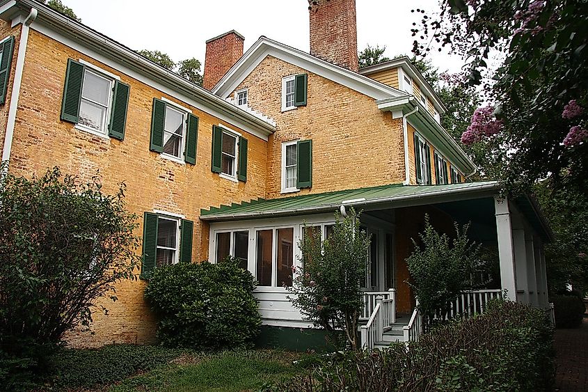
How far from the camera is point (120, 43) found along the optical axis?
37.3 feet

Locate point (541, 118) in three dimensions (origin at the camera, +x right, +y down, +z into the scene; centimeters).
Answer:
(215, -67, 411)

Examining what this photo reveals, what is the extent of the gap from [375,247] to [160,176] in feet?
19.9

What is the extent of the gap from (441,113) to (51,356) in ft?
65.0

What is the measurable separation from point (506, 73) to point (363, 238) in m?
5.67

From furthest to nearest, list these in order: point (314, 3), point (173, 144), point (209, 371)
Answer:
1. point (173, 144)
2. point (209, 371)
3. point (314, 3)

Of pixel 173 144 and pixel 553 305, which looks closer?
pixel 173 144

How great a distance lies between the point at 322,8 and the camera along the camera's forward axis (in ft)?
55.4

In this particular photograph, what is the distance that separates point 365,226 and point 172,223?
16.7 ft

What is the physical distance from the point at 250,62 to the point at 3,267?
1237 cm

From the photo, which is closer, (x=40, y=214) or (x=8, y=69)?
(x=40, y=214)

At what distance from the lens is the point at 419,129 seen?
612 inches

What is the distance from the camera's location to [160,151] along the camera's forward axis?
12.4 m

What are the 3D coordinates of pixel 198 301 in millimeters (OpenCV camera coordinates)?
(-2138, 2357, 10633)

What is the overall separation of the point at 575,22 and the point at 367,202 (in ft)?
26.2

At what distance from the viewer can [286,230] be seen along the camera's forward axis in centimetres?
1231

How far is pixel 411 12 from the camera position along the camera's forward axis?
4.32m

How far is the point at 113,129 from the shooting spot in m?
11.2

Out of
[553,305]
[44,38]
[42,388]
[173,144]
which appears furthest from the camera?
[553,305]

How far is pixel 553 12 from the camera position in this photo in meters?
3.43

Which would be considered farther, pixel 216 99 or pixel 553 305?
pixel 553 305

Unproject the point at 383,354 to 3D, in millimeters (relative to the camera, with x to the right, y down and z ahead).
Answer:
(623, 1105, 3316)

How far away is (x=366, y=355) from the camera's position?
3.27m
